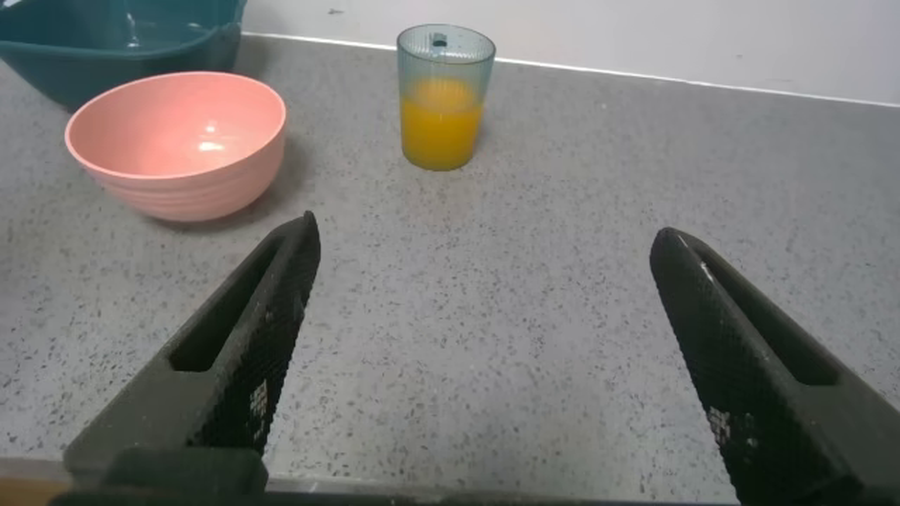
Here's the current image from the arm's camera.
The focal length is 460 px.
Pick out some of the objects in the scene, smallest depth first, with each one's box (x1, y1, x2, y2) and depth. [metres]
- glass of orange juice: [397, 24, 495, 170], 0.362 m
- teal plastic basin: [0, 0, 246, 111], 0.376 m
- pink bowl: [65, 72, 287, 221], 0.402 m

